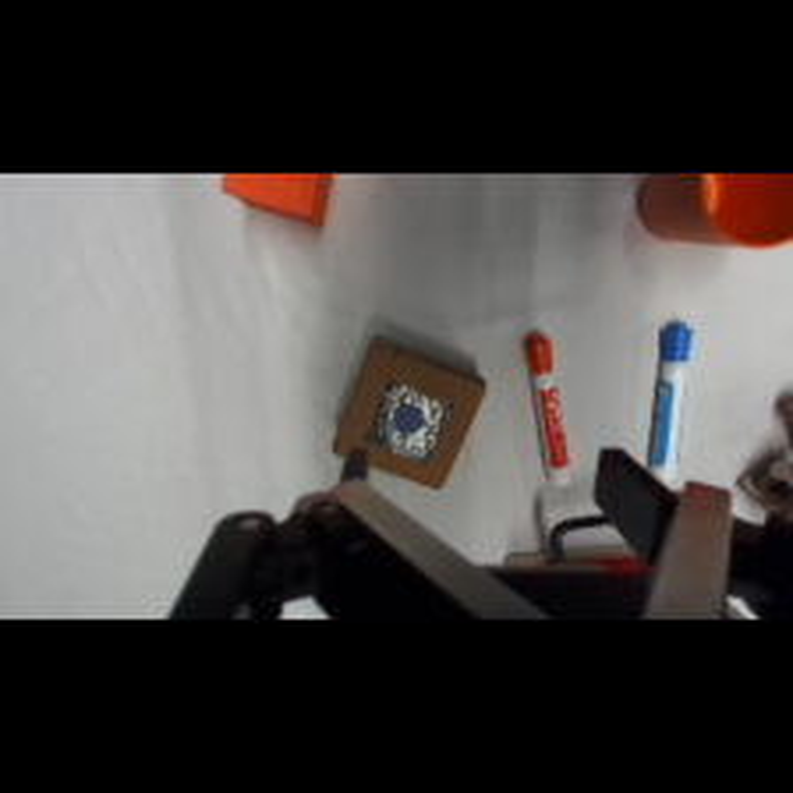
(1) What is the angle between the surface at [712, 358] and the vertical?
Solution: About 90°.
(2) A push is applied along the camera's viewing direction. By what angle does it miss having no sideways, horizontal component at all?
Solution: About 14°.
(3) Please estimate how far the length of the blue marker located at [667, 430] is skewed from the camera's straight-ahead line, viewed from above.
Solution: About 1°.
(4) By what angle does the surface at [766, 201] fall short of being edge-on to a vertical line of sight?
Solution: About 10°.
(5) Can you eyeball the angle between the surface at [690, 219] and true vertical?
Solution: About 7°.
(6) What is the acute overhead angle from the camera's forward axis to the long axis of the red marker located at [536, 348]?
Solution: About 12°.
